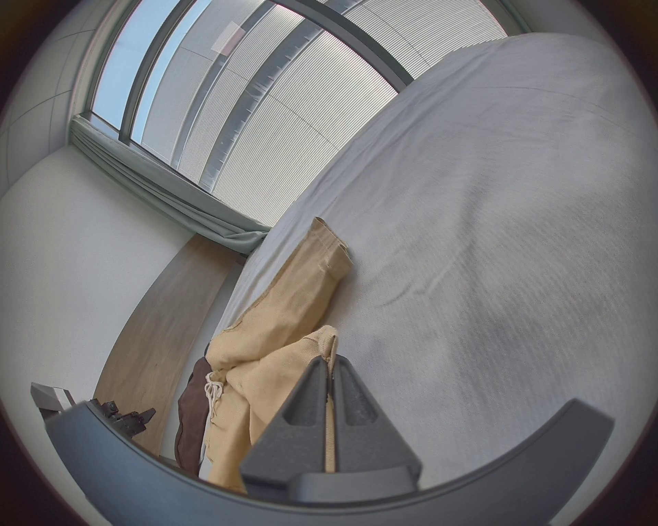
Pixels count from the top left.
Question: Looking at this photo, what's the depth of point (225, 296) (inches)? Use a full sentence.
Answer: Relative to the camera, point (225, 296) sits at a depth of 43.7 inches.

Question: delta depth point (241, 111) vs point (296, 246) (inches)? Use a full sentence.
Answer: The camera's distance to point (241, 111) is greater than its distance to point (296, 246) by 15.8 inches.

Question: Estimate depth: point (166, 249). Report lengths in inches. Use a full sentence.
Answer: Point (166, 249) appears at a camera distance of 38.6 inches.

